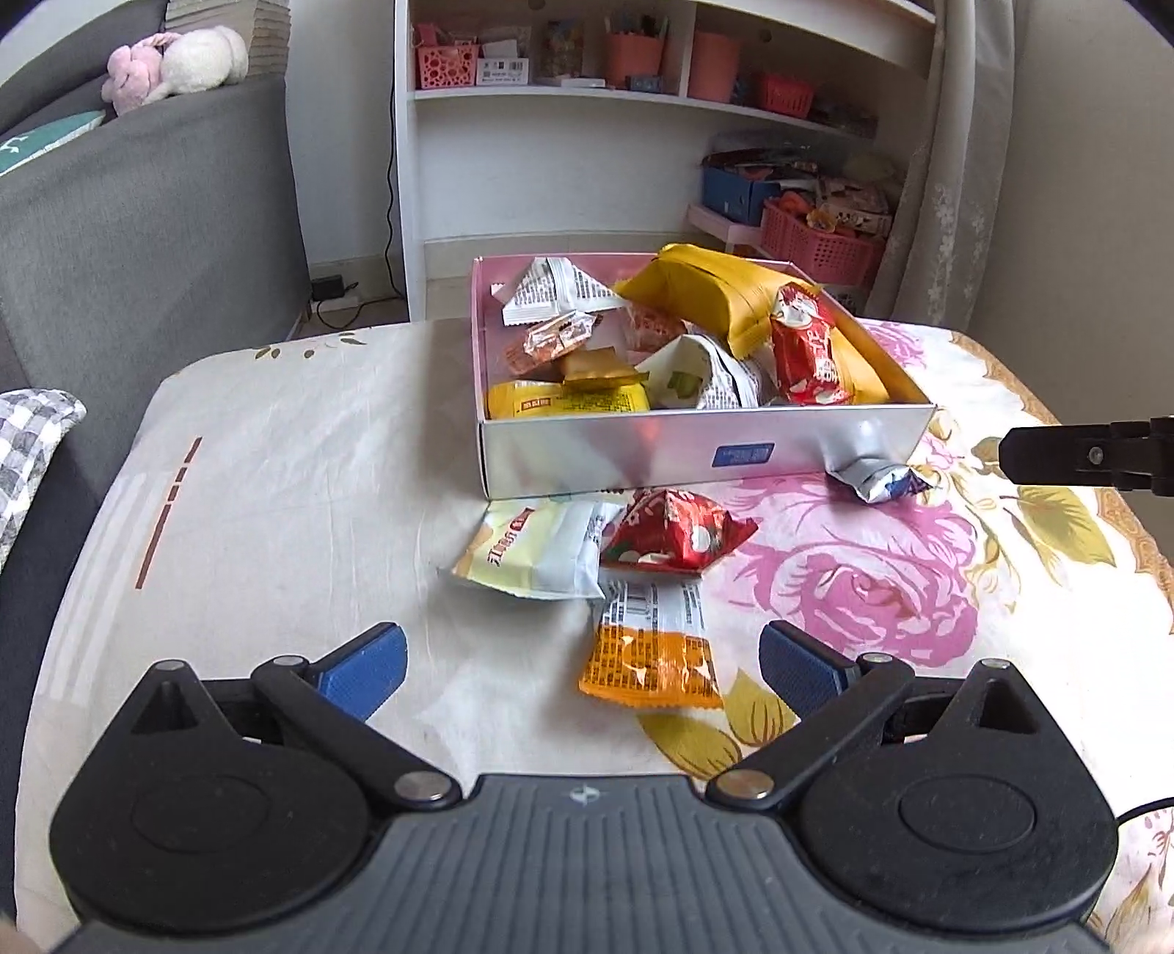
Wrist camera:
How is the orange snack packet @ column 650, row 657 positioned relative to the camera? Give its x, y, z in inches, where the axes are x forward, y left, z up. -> (7.4, -0.9, -2.2)
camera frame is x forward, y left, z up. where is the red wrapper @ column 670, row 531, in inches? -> (8.2, -1.3, -0.5)
